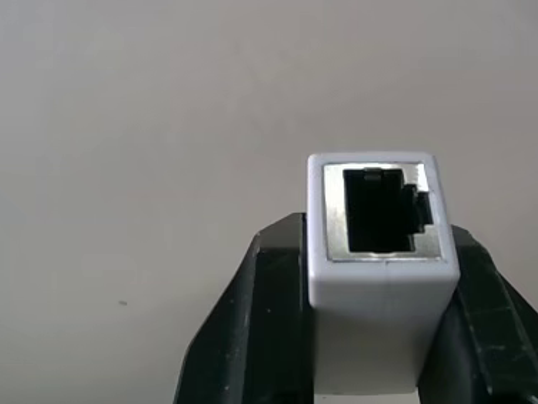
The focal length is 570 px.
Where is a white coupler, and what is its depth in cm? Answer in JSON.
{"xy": [380, 274], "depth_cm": 6.8}
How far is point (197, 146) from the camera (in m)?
0.149
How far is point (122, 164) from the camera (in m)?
0.145
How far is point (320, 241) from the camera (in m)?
0.070
